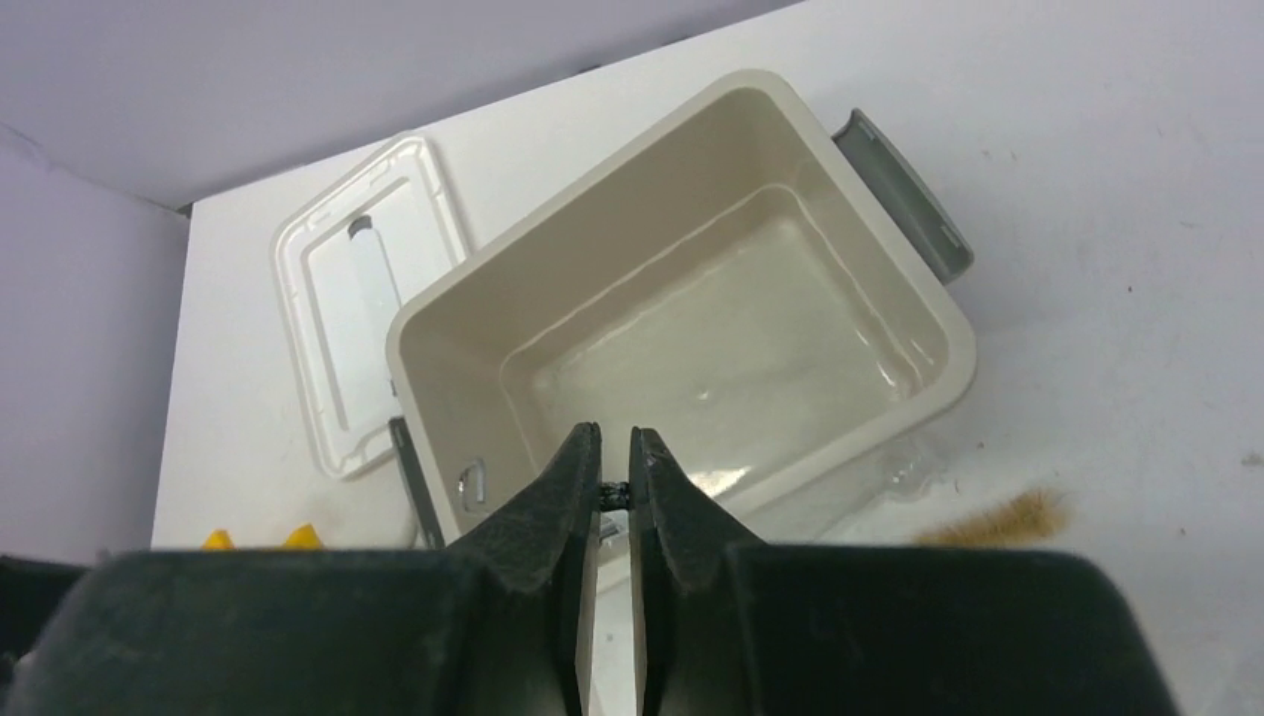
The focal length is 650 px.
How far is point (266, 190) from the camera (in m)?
0.727
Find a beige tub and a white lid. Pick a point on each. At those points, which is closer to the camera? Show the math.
Beige tub: at (708, 302), depth ≈ 48.8 cm
White lid: at (354, 261), depth ≈ 64.3 cm
Compare the depths: 48.8 < 64.3
Closer to the camera: beige tub
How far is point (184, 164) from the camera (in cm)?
70.7
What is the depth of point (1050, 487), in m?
0.378
